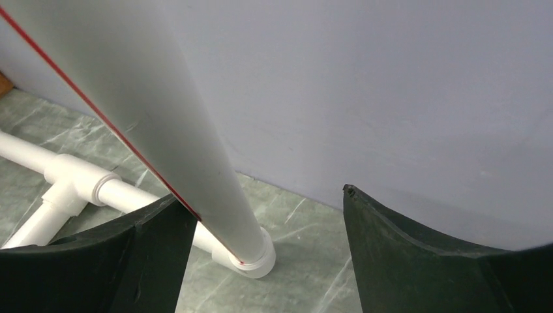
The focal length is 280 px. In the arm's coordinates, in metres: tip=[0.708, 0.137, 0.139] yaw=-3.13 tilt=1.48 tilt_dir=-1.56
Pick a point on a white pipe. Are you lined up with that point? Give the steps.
White pipe: pixel (106, 42)
Going straight down, the gripper lands at: (285, 254)
Offset right in the picture ≈ -0.019 m
Offset up in the picture ≈ -0.023 m (measured parallel to the ground, though from here the point appears above the landing spot)
Picture right, in the arm's axes = (cos(yaw), sin(yaw)) = (cos(-3.13), sin(-3.13)) = (-1.000, -0.012)
Picture up, in the arm's axes = (-sin(yaw), cos(yaw)) = (0.012, -1.000)
Move = offset right * picture right + offset up * picture up = -0.019 * (-1.000, -0.012) + (-0.023) * (0.012, -1.000) = (0.019, 0.023) m
Goal = tip + move = (0.708, 0.137) + (0.019, 0.023) = (0.727, 0.160) m
Distance to move = sqrt(0.019^2 + 0.023^2) = 0.030 m
Lined up (within 0.02 m)? 0.030 >= 0.02, so no
